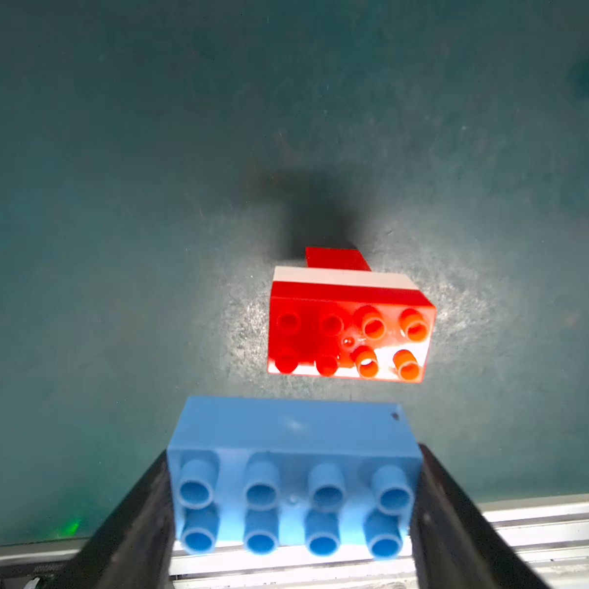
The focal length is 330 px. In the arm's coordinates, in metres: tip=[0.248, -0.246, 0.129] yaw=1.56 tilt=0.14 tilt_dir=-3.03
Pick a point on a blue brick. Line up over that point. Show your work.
Blue brick: at (288, 473)
Going straight down, the gripper lands at: (290, 474)
Offset right in the picture ~ 0.000 m
Offset up in the picture ~ 0.015 m
Picture right, in the arm's axes = (cos(yaw), sin(yaw)) = (cos(1.56), sin(1.56)) = (0.011, 1.000)
Picture up, in the arm's axes = (-sin(yaw), cos(yaw)) = (-1.000, 0.011)
Move = offset right * picture right + offset up * picture up = 0.000 * (0.011, 1.000) + 0.015 * (-1.000, 0.011) = (-0.015, 0.000) m
Target = tip + move = (0.248, -0.246) + (-0.015, 0.000) = (0.233, -0.246) m
Distance to move = sqrt((-0.015)**2 + 0.000**2) = 0.015 m
Already lined up (within 0.02 m)? 0.015 < 0.02, so yes
